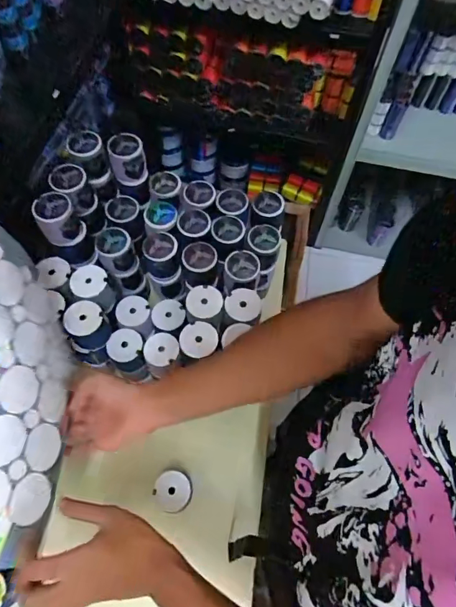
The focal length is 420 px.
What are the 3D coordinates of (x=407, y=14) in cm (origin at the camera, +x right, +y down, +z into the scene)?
(44.8, -72.3, 101.5)

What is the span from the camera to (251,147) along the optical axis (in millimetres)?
1573

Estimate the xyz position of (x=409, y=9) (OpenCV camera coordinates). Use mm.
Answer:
(449, -727, 1001)

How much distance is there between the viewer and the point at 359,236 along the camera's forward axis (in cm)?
168.6

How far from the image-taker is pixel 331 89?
48.51 inches

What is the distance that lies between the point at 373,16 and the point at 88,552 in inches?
47.91

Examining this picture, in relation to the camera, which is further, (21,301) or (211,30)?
(211,30)

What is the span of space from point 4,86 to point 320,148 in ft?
3.482

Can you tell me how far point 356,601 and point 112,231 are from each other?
0.586 meters

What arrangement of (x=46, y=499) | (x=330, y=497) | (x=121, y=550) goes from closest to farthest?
(x=330, y=497), (x=121, y=550), (x=46, y=499)

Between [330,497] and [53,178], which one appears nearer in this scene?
[330,497]

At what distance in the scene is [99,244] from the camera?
2.245 feet

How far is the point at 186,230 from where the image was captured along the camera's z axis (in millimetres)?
687

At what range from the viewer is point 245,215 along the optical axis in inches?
28.66

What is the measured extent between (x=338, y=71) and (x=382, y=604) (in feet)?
4.112

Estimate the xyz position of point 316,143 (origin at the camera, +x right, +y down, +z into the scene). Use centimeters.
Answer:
(32.1, -58.0, 150.0)

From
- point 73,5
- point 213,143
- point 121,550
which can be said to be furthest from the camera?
point 213,143

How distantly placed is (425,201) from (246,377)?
1.346m

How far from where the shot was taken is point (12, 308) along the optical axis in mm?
469

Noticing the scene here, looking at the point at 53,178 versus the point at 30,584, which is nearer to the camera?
the point at 30,584

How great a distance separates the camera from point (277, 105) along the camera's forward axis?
4.249ft

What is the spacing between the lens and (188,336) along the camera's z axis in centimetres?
61.1

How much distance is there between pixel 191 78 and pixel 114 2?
0.269 metres
